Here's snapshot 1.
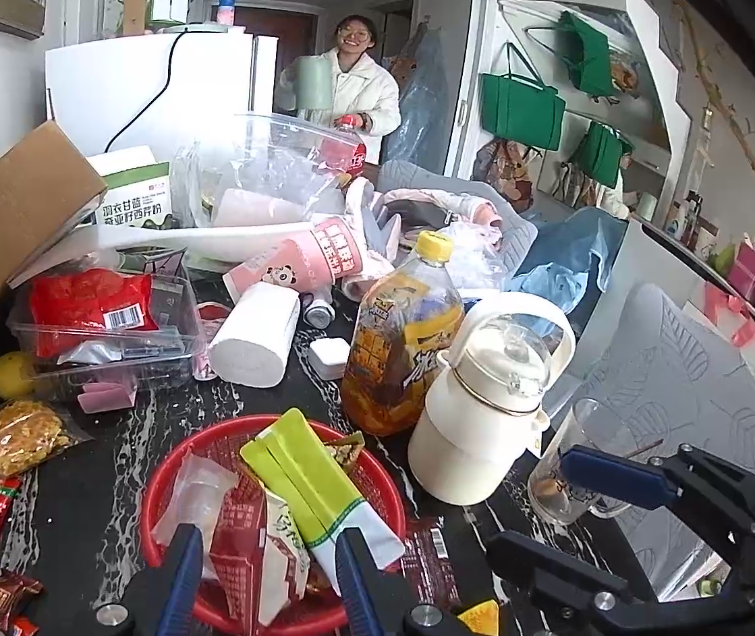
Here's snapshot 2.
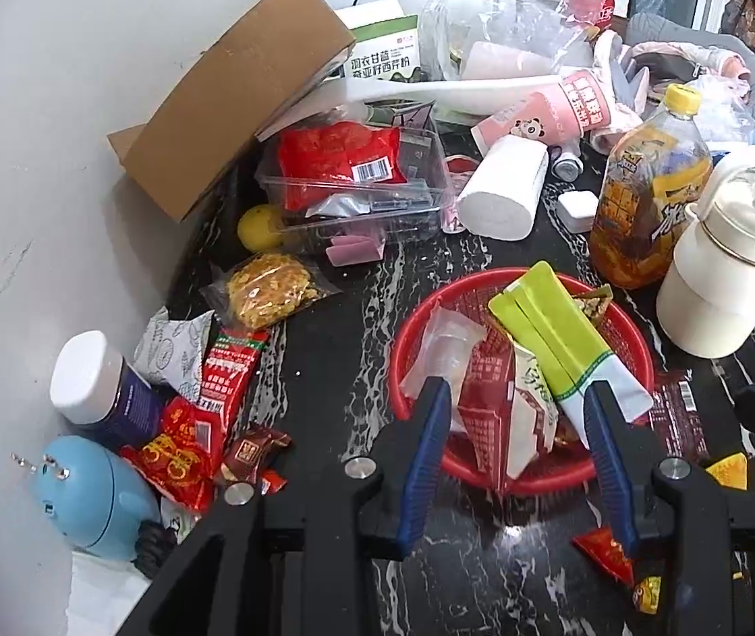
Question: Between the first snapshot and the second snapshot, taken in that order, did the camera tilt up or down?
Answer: Down.

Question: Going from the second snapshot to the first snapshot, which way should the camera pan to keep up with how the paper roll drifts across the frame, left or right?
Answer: Left.

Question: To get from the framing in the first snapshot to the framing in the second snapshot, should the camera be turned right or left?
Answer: Left.

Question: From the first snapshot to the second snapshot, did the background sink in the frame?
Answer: No.

